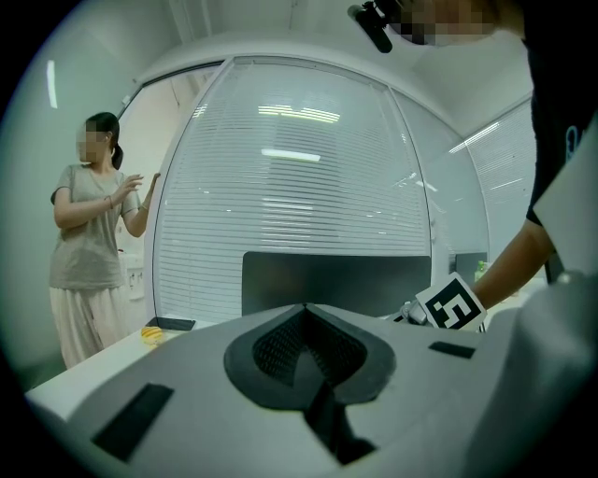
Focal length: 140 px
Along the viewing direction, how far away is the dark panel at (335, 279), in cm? 44.5 centimetres
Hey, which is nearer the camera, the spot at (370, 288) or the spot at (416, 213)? the spot at (370, 288)
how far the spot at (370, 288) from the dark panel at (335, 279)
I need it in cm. 14.5 centimetres
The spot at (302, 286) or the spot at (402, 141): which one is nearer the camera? the spot at (302, 286)
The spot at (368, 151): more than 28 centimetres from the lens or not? yes
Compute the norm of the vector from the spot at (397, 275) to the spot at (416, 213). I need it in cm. 34.8 centimetres
